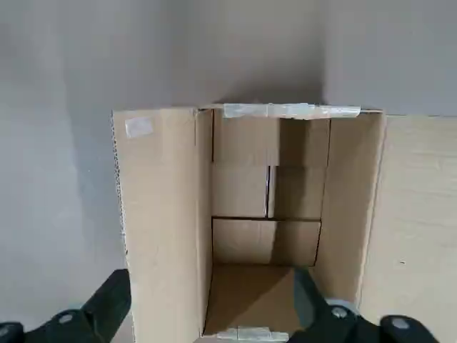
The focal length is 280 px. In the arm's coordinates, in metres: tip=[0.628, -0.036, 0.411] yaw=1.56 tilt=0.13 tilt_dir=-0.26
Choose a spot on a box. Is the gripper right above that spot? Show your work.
Box: pixel (264, 214)
Spot straight below the gripper: (231, 154)
Gap right in the image ≈ 0.063 m
Gap up in the image ≈ -0.117 m
Image right, in the arm's axes = (cos(yaw), sin(yaw)) = (cos(1.56), sin(1.56)) = (0.011, 1.000)
Image up, in the arm's axes = (-sin(yaw), cos(yaw)) = (-1.000, 0.011)
Move = gap right × image right + gap up × image up = 0.063 × (0.011, 1.000) + (-0.117) × (-1.000, 0.011) = (0.118, 0.062) m
Goal = tip + move = (0.628, -0.036) + (0.118, 0.062) = (0.746, 0.026) m
Distance to move = √(0.118² + 0.062²) = 0.133 m
Lined up (within 0.02 m)? 0.133 ≥ 0.02, so no
